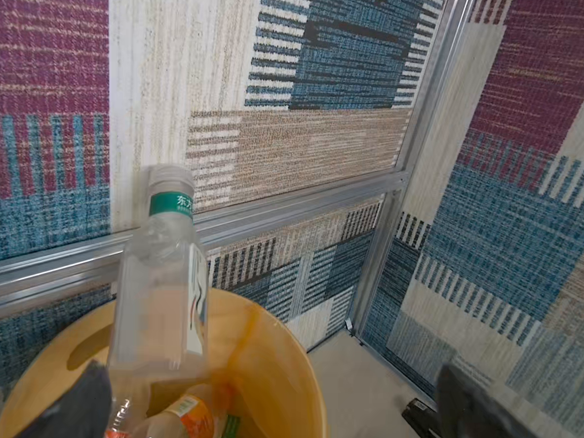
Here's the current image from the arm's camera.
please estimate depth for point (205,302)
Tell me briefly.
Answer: The distance from the camera to point (205,302) is 27.8 centimetres.
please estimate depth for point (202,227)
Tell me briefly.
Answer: The distance from the camera to point (202,227) is 36.1 centimetres.
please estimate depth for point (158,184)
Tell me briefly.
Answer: The distance from the camera to point (158,184) is 31.9 centimetres.
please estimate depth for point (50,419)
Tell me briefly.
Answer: The distance from the camera to point (50,419) is 7.0 centimetres.
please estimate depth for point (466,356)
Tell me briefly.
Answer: The distance from the camera to point (466,356) is 70.1 centimetres.
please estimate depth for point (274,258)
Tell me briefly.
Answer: The distance from the camera to point (274,258) is 54.4 centimetres.
